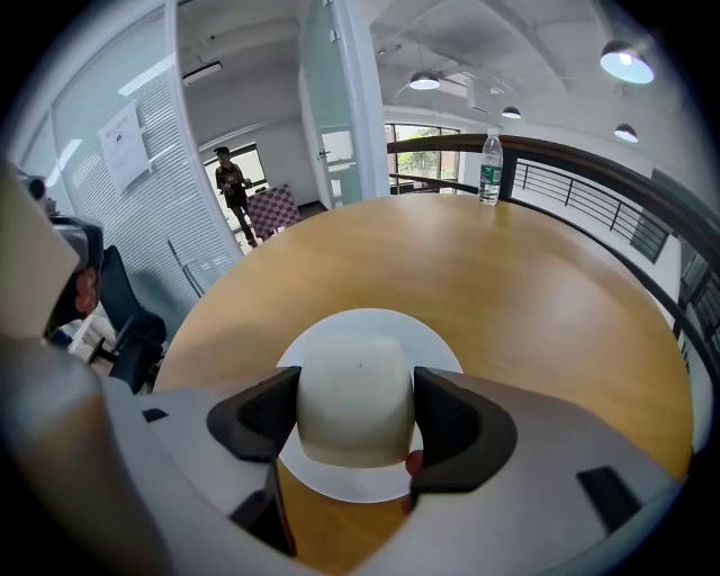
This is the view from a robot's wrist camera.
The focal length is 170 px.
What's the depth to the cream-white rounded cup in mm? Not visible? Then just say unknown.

64

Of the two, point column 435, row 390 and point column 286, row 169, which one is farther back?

point column 286, row 169

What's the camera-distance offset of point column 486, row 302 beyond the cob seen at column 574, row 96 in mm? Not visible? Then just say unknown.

unknown

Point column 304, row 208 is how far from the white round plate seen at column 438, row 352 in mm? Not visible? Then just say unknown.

4196

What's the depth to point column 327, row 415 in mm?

63

